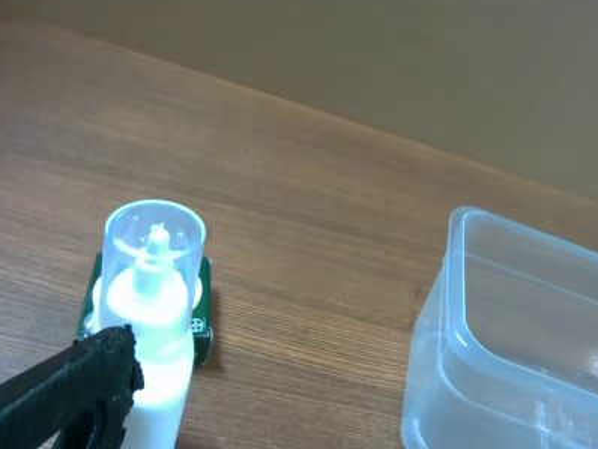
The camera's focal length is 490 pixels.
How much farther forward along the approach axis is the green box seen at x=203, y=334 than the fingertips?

12.6 cm.

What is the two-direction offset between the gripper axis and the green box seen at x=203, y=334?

Left 9.0 cm, down 11.7 cm.

